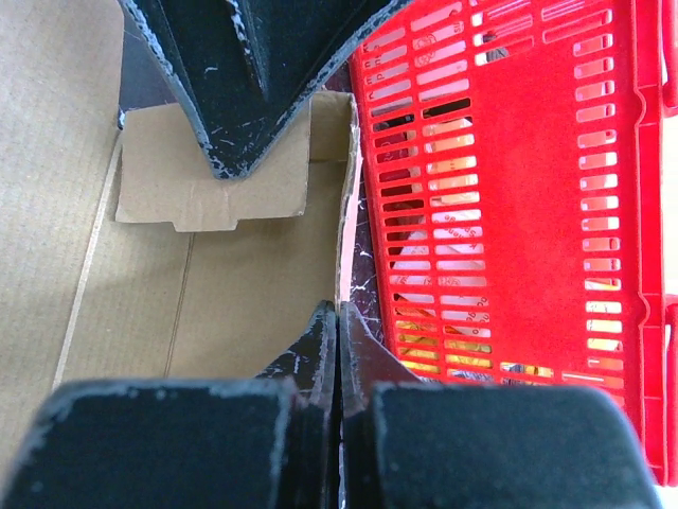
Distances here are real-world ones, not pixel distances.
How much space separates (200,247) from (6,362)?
0.315ft

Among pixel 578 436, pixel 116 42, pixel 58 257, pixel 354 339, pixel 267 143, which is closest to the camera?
pixel 578 436

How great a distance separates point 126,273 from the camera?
181 mm

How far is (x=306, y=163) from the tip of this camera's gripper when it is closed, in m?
0.055

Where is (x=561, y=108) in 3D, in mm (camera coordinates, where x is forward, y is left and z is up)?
(302, -161, 110)

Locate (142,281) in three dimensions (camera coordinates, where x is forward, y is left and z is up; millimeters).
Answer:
(188, 91, -10)

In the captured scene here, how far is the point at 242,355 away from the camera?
0.203 metres

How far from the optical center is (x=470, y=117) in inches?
13.52

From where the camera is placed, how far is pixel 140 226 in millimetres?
188

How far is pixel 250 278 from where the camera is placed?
20.7 centimetres

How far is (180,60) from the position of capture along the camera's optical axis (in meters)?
0.113

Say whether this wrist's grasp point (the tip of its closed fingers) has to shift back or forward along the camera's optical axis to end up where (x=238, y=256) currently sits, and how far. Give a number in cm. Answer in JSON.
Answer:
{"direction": "forward", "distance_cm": 6.3}

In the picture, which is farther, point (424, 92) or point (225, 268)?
point (424, 92)

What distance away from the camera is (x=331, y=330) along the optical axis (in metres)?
0.119

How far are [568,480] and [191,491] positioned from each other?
0.027 metres

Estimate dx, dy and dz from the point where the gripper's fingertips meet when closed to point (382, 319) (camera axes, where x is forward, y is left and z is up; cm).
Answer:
(28.3, -4.3, -4.4)

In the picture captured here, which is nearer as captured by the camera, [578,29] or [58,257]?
[58,257]

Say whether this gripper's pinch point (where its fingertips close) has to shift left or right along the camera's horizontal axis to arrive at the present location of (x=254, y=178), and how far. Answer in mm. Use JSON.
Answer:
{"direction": "left", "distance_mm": 31}

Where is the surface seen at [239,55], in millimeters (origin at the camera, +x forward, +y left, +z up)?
(113, 28, 56)

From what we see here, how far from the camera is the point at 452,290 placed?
1.244 ft

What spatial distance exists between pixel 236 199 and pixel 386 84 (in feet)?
0.866

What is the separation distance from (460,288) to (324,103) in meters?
0.261

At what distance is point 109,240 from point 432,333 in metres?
0.301

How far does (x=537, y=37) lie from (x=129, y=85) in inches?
10.94

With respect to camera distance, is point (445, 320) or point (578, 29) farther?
point (445, 320)

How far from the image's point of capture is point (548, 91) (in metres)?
0.305

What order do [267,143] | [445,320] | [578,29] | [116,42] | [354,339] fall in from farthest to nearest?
[445,320] > [578,29] > [116,42] > [267,143] > [354,339]
